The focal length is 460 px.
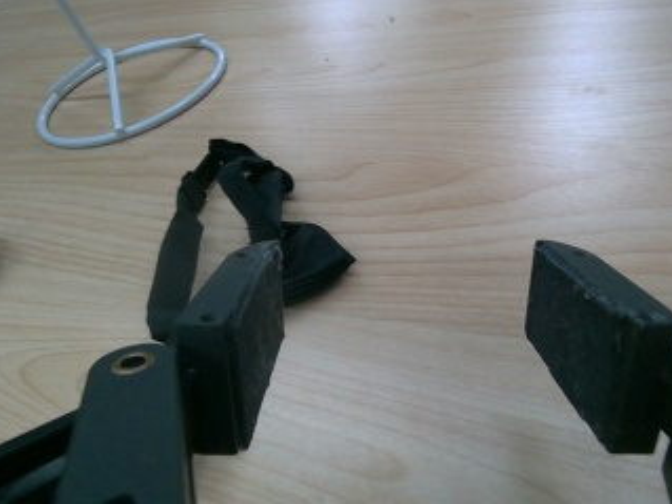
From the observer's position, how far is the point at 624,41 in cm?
24.1

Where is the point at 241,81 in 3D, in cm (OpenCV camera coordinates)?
(-6.3, -11.4, 31.1)

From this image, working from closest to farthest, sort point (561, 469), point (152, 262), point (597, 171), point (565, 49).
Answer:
1. point (561, 469)
2. point (597, 171)
3. point (152, 262)
4. point (565, 49)

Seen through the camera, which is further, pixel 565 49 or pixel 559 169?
pixel 565 49

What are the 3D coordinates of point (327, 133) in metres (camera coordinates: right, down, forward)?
(-0.004, -0.063, 0.247)

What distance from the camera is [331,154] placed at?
0.23 metres

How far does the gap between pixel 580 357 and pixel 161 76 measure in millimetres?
348

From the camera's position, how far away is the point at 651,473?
113mm

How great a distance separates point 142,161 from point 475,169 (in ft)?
0.62

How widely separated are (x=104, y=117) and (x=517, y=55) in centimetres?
26.9

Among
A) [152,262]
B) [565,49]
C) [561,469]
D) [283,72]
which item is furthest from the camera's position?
[283,72]

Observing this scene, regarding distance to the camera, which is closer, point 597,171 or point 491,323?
point 491,323

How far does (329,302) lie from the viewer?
0.17m

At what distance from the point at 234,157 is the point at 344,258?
0.310 feet

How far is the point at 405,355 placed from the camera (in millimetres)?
152

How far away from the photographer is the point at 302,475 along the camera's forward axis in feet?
0.44

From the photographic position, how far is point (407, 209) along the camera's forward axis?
7.69 inches

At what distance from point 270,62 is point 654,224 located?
258 mm

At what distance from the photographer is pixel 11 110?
0.36 m

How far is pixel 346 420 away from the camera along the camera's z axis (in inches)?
5.60

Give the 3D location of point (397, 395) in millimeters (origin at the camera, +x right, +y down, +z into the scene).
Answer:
(20, 45, 143)

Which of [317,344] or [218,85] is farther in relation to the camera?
[218,85]

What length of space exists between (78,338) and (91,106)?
21.2cm
